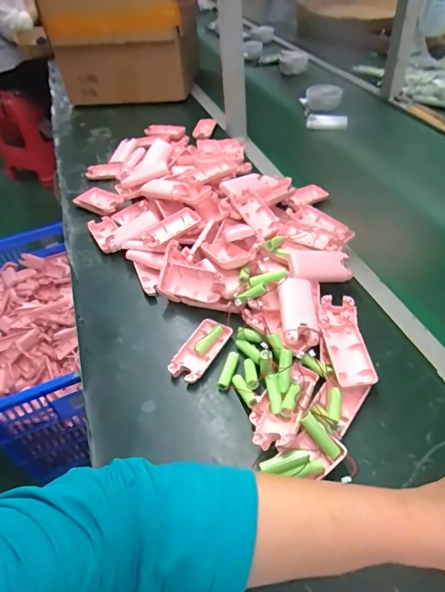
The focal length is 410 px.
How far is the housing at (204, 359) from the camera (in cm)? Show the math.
Edges: (215, 321), (174, 377)
Real size ≈ 9.0 cm
Apparent size = sqrt((215 - 174)^2 + (377 - 321)^2) = 69 px
Distance from the camera = focal length * real size / apparent size = 410 * 9.0 / 69 = 53.5 cm
